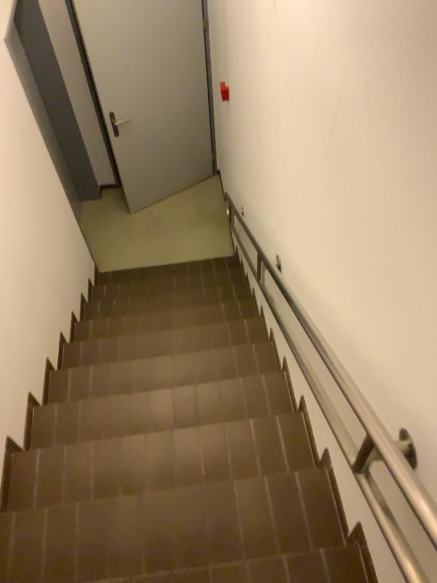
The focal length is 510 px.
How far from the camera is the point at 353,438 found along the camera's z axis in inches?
50.4

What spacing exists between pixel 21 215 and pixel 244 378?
1.34 metres

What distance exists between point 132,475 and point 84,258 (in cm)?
223

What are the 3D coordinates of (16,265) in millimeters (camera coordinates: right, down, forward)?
(-925, -117, 2324)

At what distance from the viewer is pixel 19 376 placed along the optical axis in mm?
2191

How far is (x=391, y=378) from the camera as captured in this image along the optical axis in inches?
40.2

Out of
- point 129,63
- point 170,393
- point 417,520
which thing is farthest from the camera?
point 129,63

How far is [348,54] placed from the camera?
1.01m

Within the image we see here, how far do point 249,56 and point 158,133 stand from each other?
7.18 ft

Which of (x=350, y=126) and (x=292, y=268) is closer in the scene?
(x=350, y=126)

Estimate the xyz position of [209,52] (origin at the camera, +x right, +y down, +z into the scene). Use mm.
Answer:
(-69, -1720, 3629)

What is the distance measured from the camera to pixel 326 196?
1330 mm

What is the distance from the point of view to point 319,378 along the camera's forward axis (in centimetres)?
165

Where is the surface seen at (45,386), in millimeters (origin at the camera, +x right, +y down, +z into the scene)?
(-853, 466, 2512)

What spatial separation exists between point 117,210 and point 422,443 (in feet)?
13.8

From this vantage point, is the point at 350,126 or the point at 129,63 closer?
the point at 350,126

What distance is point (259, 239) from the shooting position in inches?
109

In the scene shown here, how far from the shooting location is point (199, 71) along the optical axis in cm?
410

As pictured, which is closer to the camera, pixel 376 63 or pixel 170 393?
pixel 376 63

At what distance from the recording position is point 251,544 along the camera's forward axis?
160cm

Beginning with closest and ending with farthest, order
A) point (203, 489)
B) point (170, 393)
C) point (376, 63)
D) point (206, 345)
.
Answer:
point (376, 63) < point (203, 489) < point (170, 393) < point (206, 345)

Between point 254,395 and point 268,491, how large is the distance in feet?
1.91

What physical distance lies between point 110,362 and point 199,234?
1.96m
